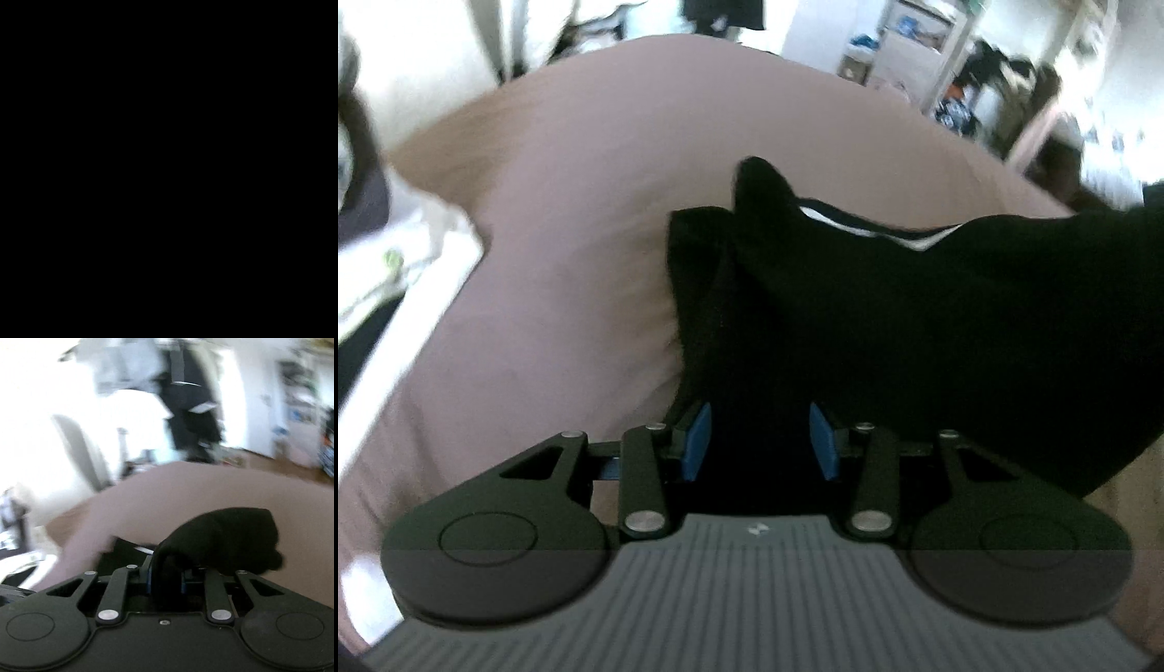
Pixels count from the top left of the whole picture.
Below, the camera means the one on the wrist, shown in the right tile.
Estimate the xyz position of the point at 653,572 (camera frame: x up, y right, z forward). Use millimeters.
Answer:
(-38, -17, 54)

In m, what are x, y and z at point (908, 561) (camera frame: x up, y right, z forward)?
(-0.037, 0.026, 0.055)

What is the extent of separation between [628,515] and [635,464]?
0.80 inches

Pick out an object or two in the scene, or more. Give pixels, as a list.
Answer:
- mauve bed (570, 249)
- black garment (906, 321)

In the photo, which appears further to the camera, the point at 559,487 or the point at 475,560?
the point at 559,487

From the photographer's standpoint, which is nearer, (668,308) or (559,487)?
(559,487)

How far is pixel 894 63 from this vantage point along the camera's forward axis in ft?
7.108

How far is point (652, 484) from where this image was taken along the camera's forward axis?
7.9 cm

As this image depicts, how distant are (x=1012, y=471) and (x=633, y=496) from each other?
0.291 feet

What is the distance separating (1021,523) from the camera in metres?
0.057

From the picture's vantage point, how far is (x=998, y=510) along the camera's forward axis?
0.203 feet

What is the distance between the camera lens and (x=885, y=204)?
14.57 inches

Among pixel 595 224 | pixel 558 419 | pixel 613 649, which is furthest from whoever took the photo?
pixel 595 224

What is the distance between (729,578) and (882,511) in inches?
1.28

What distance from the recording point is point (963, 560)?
52 millimetres

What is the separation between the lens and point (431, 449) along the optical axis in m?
0.143

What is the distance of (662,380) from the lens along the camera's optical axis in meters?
0.199

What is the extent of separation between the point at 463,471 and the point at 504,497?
0.412 ft
